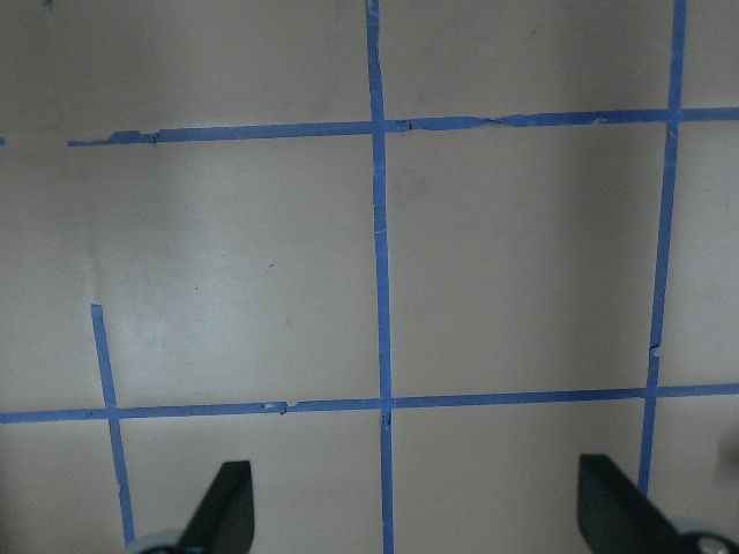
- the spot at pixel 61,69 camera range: 16.5 inches
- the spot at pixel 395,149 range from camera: 17.1 inches
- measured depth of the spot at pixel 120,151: 17.0 inches
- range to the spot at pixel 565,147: 17.2 inches
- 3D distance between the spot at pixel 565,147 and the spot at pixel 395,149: 5.5 inches
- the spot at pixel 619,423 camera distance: 19.3 inches
